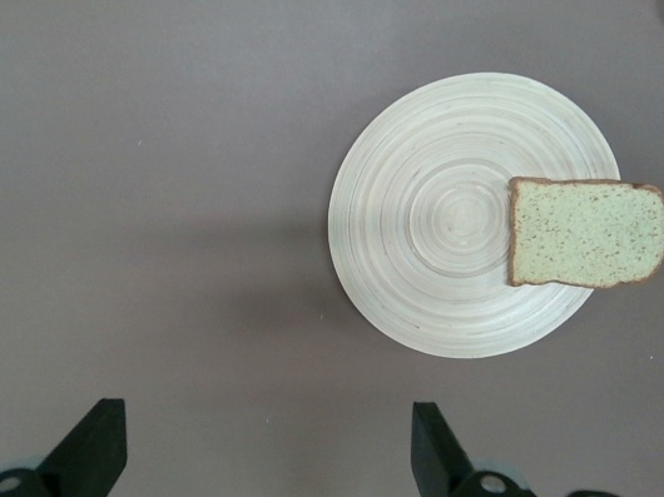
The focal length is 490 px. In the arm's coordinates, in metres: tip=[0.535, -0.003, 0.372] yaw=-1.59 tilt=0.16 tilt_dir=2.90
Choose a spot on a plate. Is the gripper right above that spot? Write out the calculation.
Plate: pixel (437, 222)
Where the gripper would land: (304, 198)
Error right in the picture ≈ 0.145 m
Error up in the picture ≈ -0.027 m
Picture right, in the arm's axes = (cos(yaw), sin(yaw)) = (cos(-1.59), sin(-1.59)) = (-0.019, -1.000)
Picture up, in the arm's axes = (-sin(yaw), cos(yaw)) = (1.000, -0.019)
Move = error right * picture right + error up * picture up = 0.145 * (-0.019, -1.000) + (-0.027) * (1.000, -0.019) = (-0.030, -0.144) m
New position = tip + move = (0.535, -0.003) + (-0.030, -0.144) = (0.505, -0.147) m
Distance to move = sqrt((-0.030)^2 + (-0.144)^2) = 0.147 m
Lined up (within 0.02 m)? 0.147 >= 0.02, so no
